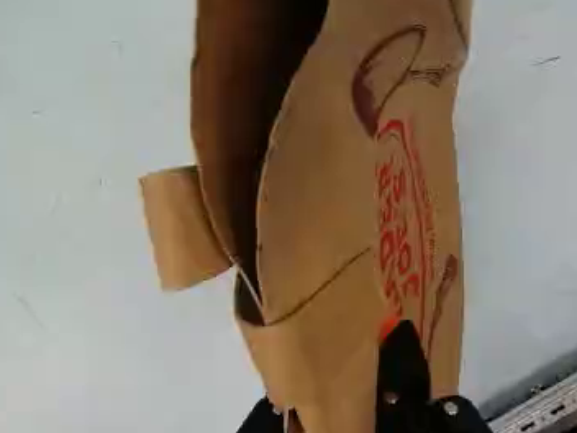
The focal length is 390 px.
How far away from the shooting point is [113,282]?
2.101 ft

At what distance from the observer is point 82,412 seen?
28.86 inches

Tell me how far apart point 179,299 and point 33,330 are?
0.829 ft

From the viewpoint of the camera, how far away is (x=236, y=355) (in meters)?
0.640

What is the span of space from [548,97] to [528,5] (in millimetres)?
109

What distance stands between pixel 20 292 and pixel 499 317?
73.5cm

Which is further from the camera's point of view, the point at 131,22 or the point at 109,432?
the point at 109,432

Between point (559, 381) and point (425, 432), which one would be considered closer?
point (425, 432)

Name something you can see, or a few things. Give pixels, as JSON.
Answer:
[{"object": "bag", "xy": [345, 161]}]

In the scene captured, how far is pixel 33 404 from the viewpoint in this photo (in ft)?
2.445

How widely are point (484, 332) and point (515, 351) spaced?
6.3 centimetres

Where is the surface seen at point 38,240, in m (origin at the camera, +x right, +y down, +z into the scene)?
(-0.355, 0.037, 0.641)

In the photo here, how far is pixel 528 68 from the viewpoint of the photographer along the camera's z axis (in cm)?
44.5

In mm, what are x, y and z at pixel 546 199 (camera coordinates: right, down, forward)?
(348, -25, 479)

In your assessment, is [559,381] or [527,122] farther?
[559,381]

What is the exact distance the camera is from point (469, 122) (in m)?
0.478

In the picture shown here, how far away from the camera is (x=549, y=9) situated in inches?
16.66

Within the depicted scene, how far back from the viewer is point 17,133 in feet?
1.958
